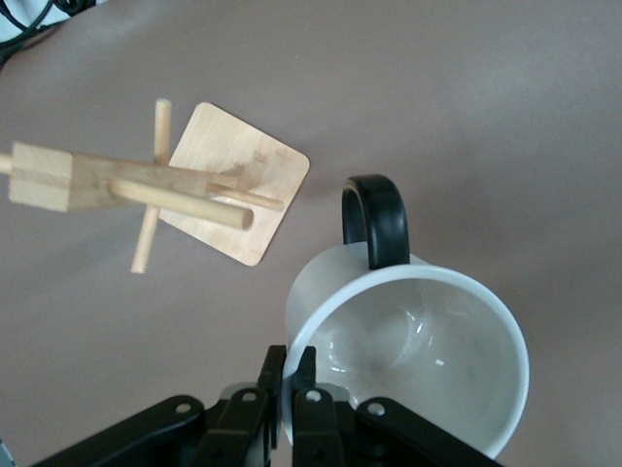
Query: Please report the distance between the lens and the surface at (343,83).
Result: About 47.5 cm.
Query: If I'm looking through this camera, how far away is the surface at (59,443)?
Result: About 54.2 cm.
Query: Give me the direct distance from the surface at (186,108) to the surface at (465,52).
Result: About 36.0 cm.
